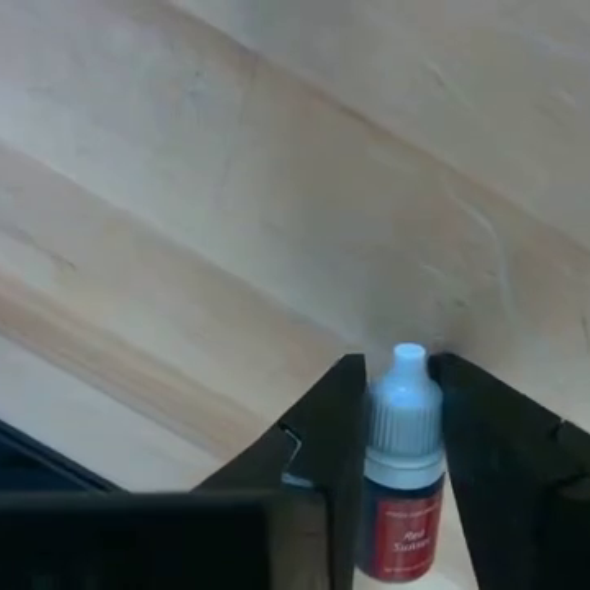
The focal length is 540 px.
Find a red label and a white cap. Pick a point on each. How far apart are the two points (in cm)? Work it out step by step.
Red label: at (407, 517), depth ~ 9.5 cm
White cap: at (407, 394), depth ~ 9.2 cm
Difference across the image ~ 2.3 cm
Depth difference = 9.5 - 9.2 = 0.3 cm
Straight-line distance = sqrt(difference across the image**2 + depth difference**2) = sqrt(2.3**2 + 0.3**2) = 2.3 cm
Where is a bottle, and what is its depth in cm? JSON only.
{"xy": [403, 451], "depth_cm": 9.2}
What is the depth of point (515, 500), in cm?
7.1
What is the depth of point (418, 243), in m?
0.082
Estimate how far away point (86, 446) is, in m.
0.165
